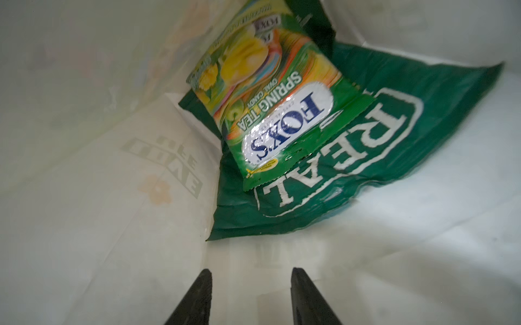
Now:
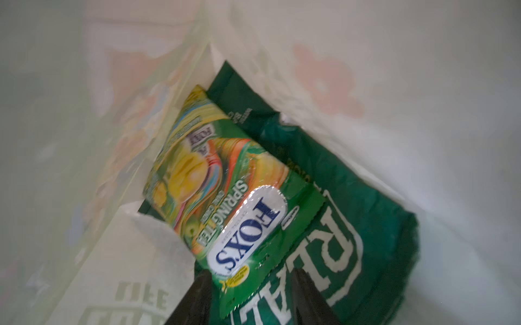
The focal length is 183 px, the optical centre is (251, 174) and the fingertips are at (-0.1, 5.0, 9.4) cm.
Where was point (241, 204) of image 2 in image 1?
[290, 95]
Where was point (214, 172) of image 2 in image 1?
[273, 60]
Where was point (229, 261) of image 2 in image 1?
[263, 150]
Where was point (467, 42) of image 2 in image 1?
out of view
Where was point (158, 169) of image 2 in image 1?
[212, 53]
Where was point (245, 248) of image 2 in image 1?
[281, 139]
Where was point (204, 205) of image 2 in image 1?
[254, 90]
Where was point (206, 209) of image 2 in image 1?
[256, 94]
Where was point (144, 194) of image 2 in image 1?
[189, 81]
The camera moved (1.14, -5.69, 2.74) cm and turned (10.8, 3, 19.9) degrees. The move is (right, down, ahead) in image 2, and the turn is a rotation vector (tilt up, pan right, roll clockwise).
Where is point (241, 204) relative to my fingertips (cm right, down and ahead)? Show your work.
In image 1: (290, 95)
Lens distortion: small, but non-square pixels can throw off triangulation
Estimated depth ≈ 15.3 cm
Right of the camera ≈ -0.8 cm
Down from the camera ≈ 2.3 cm
From the fingertips = (right, down, depth) − fingertips = (-0.8, 2.3, 15.3) − (-0.1, 5.0, 9.4) = (-0.7, -2.7, 5.9) cm
Between the fingers? no
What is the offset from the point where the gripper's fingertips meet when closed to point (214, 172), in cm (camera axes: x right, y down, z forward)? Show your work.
In image 1: (273, 60)
Lens distortion: small, but non-square pixels can throw off triangulation
Estimated depth ≈ 16.2 cm
Right of the camera = (x − centre x) × depth ÷ focal length = (214 − 251) × 16.2 ÷ 183 = -3.3 cm
Down from the camera = (y − centre y) × depth ÷ focal length = (172 − 174) × 16.2 ÷ 183 = -0.2 cm
From the fingertips = (right, down, depth) − fingertips = (-3.3, -0.2, 16.2) − (-0.1, 5.0, 9.4) = (-3.2, -5.2, 6.8) cm
Between the fingers? no
